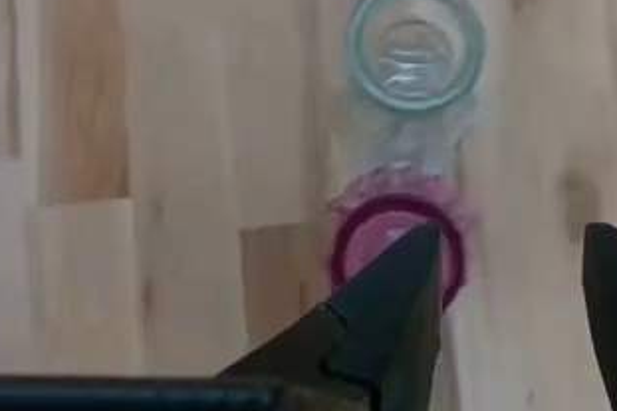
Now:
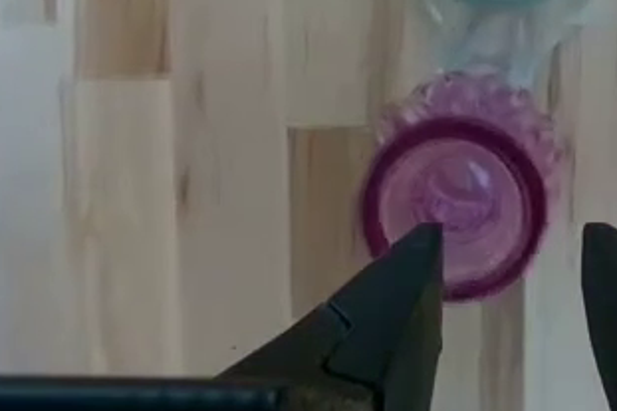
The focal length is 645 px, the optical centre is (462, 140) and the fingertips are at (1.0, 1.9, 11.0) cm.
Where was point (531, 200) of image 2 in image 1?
[454, 257]
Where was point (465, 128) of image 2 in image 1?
[400, 202]
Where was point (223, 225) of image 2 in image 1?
[184, 319]
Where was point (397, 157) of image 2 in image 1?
[353, 228]
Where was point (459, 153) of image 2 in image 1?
[404, 222]
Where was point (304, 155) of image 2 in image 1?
[253, 251]
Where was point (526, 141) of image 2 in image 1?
[446, 210]
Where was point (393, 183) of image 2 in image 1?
[357, 250]
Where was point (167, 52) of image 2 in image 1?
[128, 176]
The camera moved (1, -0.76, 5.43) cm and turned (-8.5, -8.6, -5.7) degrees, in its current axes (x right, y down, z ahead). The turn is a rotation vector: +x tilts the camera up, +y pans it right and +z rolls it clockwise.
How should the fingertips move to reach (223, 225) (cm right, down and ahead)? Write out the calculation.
In image 1: (184, 319)
Lens distortion: small
With the camera's turn undone = (184, 319) rotated by (8.5, 8.6, 5.7) degrees = (288, 191)
Shift in x = 288 − 223 = 65 px
Pixels from centre = 288 − 462 = -174 px
Depth = (focal length × move right − pixels from centre × move ahead) / shift = (645 × 1 − (-174) × 5.43) / 65 = (645 − (-944.82)) / 65 = 1589.82 / 65 = 24.5 cm
Right of the camera = (x − centre x) × depth / focal length = (223 − 462) × 24.5 / 645 = -9.1 cm
Down from the camera = (y − centre y) × depth / focal length = (225 − 140) × 24.5 / 645 = 3.2 cm
From the fingertips = (right, down, depth) − fingertips = (-9.1, 3.2, 24.5) − (1.0, 1.9, 11.0) = (-10.1, 1.3, 13.5) cm
Between the fingers? no
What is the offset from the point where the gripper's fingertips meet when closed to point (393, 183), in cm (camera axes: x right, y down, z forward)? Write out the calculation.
In image 1: (357, 250)
Lens distortion: small
With the camera's turn undone = (357, 250) rotated by (8.5, 8.6, 5.7) degrees = (450, 147)
Shift in x = 450 − 393 = 57 px
Pixels from centre = 450 − 462 = -12 px
Depth = (focal length × move right − pixels from centre × move ahead) / shift = (645 × 1 − (-12) × 5.43) / 57 = (645 − (-65.16)) / 57 = 710.16 / 57 = 12.5 cm
Right of the camera = (x − centre x) × depth / focal length = (393 − 462) × 12.5 / 645 = -1.3 cm
Down from the camera = (y − centre y) × depth / focal length = (183 − 140) × 12.5 / 645 = 0.8 cm
From the fingertips = (right, down, depth) − fingertips = (-1.3, 0.8, 12.5) − (1.0, 1.9, 11.0) = (-2.3, -1.1, 1.5) cm
Between the fingers? no
